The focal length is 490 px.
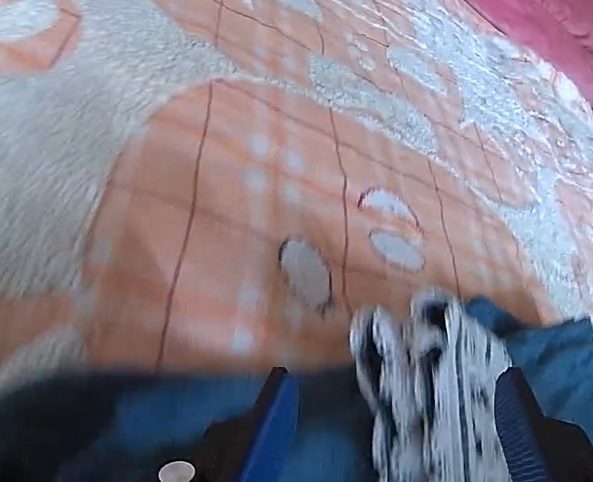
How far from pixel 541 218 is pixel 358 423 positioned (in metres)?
0.28

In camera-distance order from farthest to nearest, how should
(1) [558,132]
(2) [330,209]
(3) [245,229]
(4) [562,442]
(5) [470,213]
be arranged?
1. (1) [558,132]
2. (5) [470,213]
3. (2) [330,209]
4. (3) [245,229]
5. (4) [562,442]

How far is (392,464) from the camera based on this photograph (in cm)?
14.4

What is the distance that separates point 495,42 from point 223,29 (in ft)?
1.65

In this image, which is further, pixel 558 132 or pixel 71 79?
pixel 558 132

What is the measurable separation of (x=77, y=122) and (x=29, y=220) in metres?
0.05

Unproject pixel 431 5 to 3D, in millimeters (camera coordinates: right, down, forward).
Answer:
(151, -286, 529)

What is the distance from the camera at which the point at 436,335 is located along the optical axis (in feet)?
0.56

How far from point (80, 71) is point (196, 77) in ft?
0.20

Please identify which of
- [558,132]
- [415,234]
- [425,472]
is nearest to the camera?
[425,472]

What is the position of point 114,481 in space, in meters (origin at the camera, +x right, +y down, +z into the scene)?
(-0.048, 0.058, 0.106)

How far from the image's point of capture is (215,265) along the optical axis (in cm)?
18.1

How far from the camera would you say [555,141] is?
0.50m

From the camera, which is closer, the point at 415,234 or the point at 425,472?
the point at 425,472

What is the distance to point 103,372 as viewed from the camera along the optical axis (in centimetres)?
13.6

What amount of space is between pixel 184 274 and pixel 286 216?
6.0 centimetres

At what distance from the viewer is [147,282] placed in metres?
0.16

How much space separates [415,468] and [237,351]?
71 millimetres

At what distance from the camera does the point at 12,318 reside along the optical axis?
129 mm

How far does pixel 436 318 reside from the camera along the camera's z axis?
0.18 meters

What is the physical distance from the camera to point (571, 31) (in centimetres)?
77.2

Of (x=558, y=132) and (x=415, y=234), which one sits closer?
(x=415, y=234)

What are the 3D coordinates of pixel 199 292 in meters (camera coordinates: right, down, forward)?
(-0.035, 0.018, 0.171)
